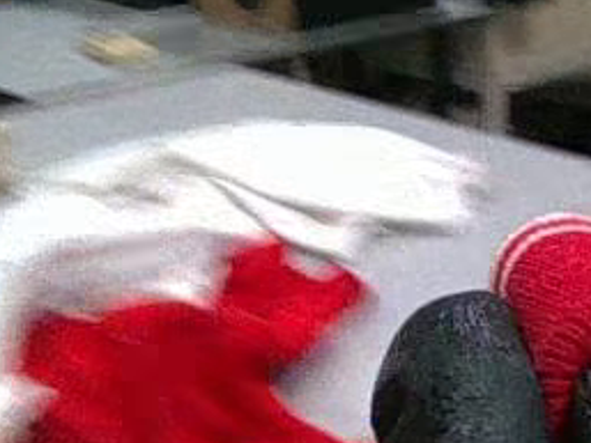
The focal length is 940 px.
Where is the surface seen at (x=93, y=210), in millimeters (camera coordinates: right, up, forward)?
(-101, 5, 507)

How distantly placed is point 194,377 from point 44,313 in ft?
0.282

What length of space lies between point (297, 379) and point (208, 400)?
7.3cm

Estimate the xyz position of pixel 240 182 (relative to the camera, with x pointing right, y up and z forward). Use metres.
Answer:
(-0.030, 0.022, 0.559)

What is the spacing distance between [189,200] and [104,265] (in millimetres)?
120

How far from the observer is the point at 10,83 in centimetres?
94.2

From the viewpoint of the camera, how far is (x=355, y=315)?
1.518 feet

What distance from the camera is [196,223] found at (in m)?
0.521

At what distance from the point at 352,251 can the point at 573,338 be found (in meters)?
0.453

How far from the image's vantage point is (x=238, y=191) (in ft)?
1.812

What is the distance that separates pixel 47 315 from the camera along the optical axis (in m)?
0.407

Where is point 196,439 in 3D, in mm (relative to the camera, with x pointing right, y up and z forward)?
(-34, -78, 339)

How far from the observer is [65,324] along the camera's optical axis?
0.398 meters

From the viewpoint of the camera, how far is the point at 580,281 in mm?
78

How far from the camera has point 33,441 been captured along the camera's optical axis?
0.353 m

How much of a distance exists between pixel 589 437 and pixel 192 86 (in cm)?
85.1

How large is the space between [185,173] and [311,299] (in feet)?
0.511

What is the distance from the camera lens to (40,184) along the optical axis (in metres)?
0.516
